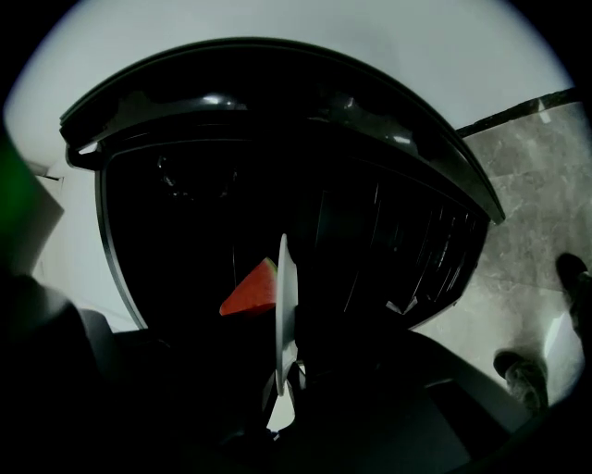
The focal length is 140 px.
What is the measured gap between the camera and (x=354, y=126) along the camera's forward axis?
0.271 ft

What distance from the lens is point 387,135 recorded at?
3.35 inches

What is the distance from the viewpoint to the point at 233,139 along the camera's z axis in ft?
0.342

